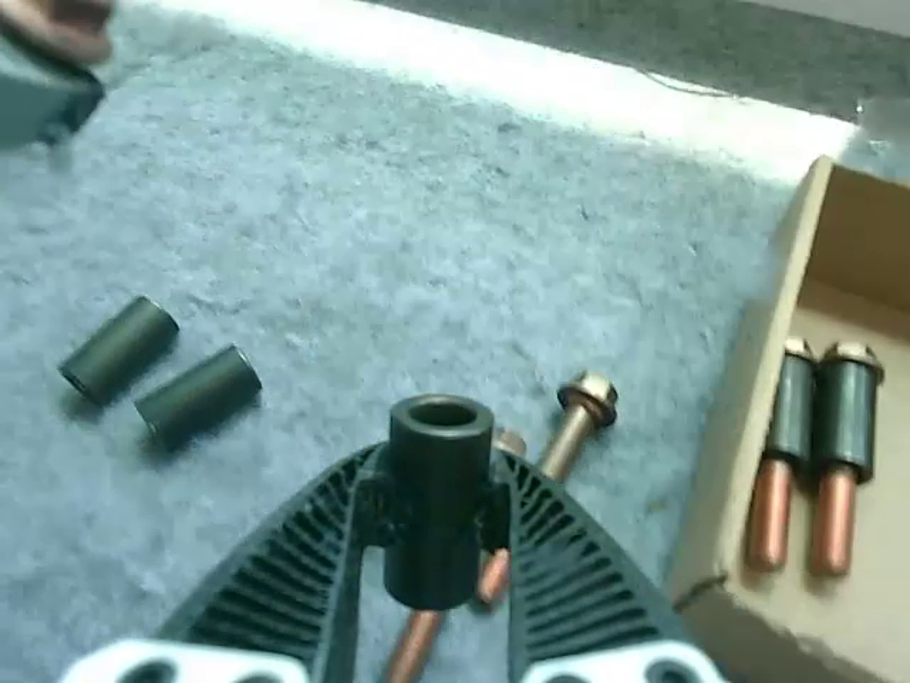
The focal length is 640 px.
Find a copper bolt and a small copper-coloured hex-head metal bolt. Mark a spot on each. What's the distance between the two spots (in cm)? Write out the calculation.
Copper bolt: pixel (835, 508), depth ≈ 18.7 cm
Small copper-coloured hex-head metal bolt: pixel (850, 373), depth ≈ 20.4 cm
Offset across the image ≈ 4.1 cm
Depth offset = 20.4 - 18.7 = 1.7 cm
Straight-line distance = √(offset across the image² + depth offset²) = √(4.1² + 1.7²) = 4.4 cm
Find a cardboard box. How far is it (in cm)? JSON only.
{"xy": [785, 626], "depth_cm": 13.2}
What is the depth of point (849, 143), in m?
0.305
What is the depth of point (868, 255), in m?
0.233
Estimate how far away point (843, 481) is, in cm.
19.0
